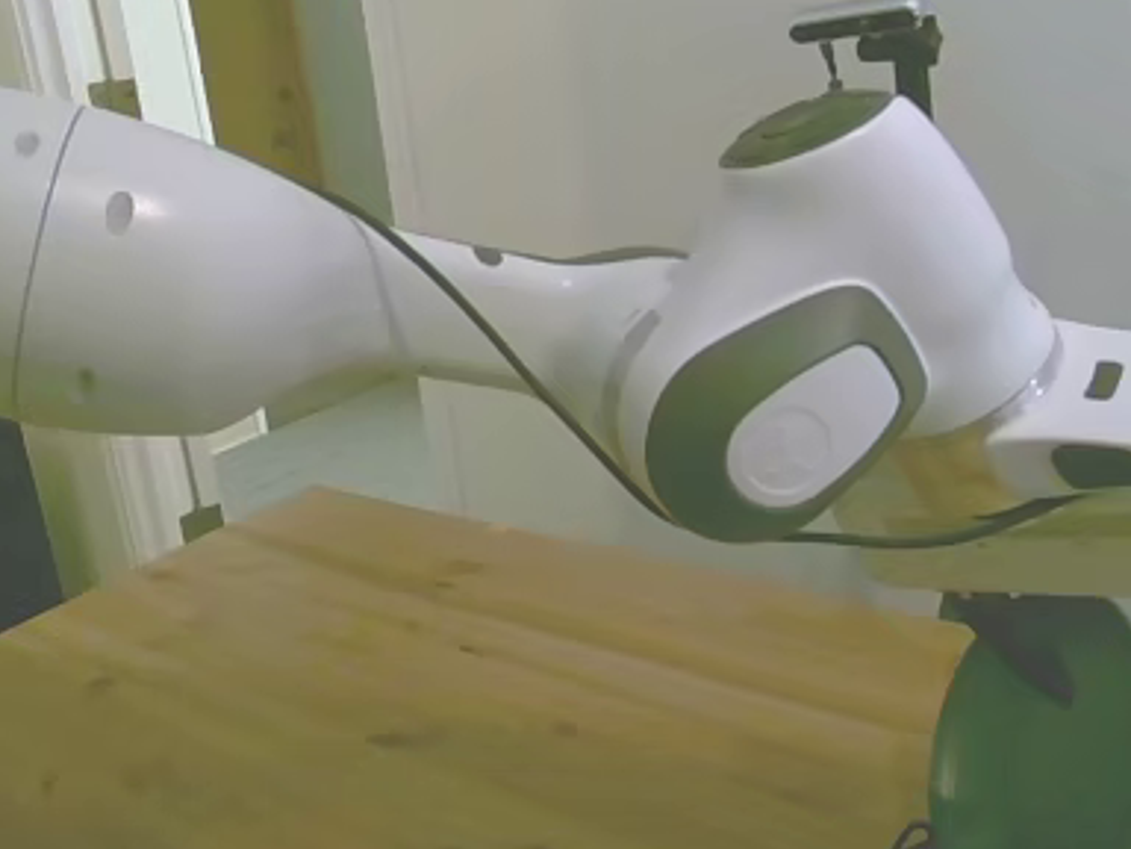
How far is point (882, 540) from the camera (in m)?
0.566
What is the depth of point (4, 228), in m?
0.346
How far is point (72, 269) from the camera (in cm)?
34.8
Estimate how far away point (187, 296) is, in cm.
36.0
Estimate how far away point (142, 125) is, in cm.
37.9
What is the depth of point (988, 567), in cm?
53.4
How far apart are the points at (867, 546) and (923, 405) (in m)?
0.148
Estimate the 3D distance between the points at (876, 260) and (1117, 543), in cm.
17.1
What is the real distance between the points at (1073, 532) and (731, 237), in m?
0.203
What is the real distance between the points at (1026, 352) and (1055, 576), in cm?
12.5
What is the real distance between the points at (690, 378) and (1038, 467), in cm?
14.7
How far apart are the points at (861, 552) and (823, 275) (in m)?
0.213
